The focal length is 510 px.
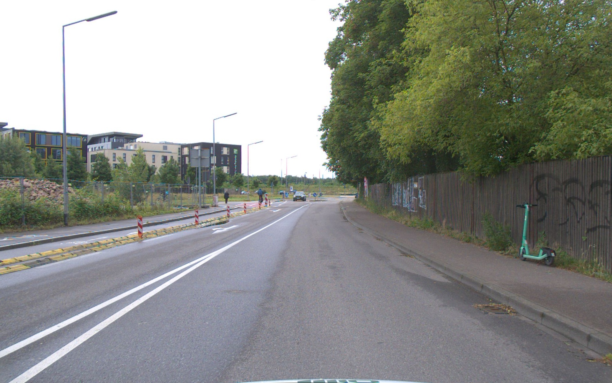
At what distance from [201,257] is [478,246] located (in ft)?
23.7

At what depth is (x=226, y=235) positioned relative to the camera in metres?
19.1

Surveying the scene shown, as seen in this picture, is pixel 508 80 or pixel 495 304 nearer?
pixel 495 304

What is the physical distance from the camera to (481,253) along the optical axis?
12199 mm

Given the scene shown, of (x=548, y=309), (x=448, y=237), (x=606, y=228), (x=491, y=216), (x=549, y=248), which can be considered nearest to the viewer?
(x=548, y=309)

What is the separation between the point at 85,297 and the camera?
7517 millimetres

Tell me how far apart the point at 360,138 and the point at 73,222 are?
13626 millimetres

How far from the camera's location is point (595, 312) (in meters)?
6.44

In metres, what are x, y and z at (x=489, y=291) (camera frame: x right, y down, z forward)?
(2.85, 1.57, 8.25)

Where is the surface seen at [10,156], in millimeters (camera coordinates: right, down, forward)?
(-36862, -3758, 63183)

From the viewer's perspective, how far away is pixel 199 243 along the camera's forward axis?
52.3 feet

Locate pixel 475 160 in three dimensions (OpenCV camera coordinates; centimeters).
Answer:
(450, -73, 1406)

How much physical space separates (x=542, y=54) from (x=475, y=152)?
4.16 m

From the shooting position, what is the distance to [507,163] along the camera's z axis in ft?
42.6

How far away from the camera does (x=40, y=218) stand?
2136cm

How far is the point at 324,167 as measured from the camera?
6353 cm

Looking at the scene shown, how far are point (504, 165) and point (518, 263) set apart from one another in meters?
3.13

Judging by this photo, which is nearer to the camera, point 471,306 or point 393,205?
point 471,306

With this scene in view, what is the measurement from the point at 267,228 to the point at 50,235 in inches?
342

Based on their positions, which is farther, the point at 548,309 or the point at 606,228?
the point at 606,228

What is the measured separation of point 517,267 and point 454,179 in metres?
8.19

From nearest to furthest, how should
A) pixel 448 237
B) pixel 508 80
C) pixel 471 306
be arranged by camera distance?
pixel 471 306 < pixel 508 80 < pixel 448 237

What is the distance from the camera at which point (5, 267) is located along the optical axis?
11.1 meters
